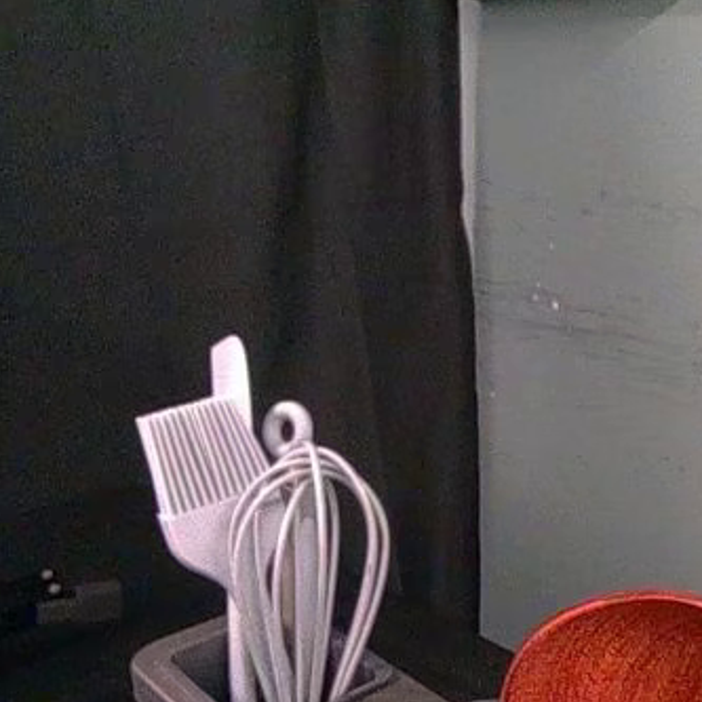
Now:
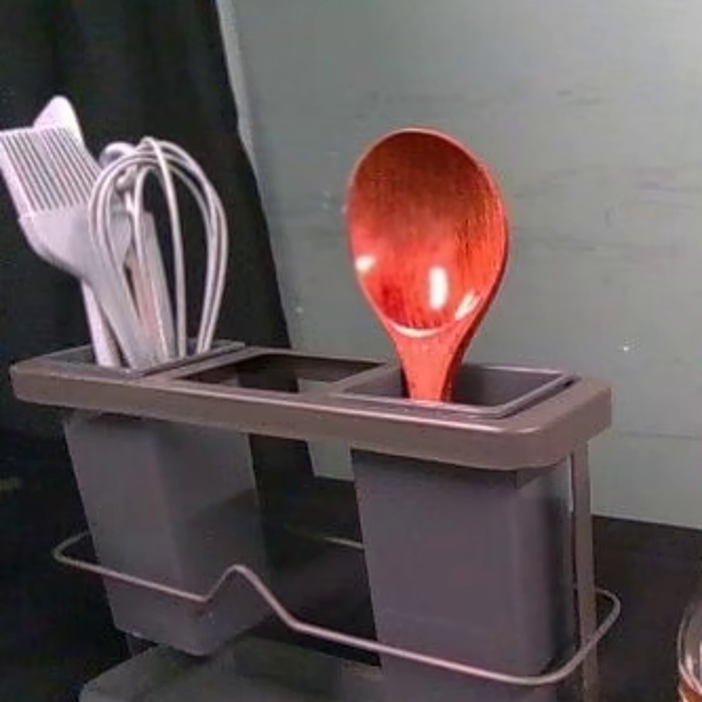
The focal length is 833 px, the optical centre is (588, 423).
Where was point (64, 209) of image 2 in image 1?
[209, 509]
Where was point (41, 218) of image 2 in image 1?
[180, 521]
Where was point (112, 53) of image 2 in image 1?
[351, 131]
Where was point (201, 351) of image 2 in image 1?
[337, 691]
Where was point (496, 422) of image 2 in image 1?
out of view
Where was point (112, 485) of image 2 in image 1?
out of view
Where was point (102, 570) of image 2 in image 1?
out of view
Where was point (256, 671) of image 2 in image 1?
out of view
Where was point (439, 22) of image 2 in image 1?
[685, 127]
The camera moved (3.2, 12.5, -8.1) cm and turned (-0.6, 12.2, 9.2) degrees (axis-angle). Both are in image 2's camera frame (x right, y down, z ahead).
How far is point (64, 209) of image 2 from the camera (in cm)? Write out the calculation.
In image 1: (209, 509)
Lens distortion: too large to triangulate
Estimated depth: about 30.5 cm
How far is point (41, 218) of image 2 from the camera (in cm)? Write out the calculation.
In image 1: (180, 521)
Lens distortion: too large to triangulate
Estimated depth: about 29.8 cm
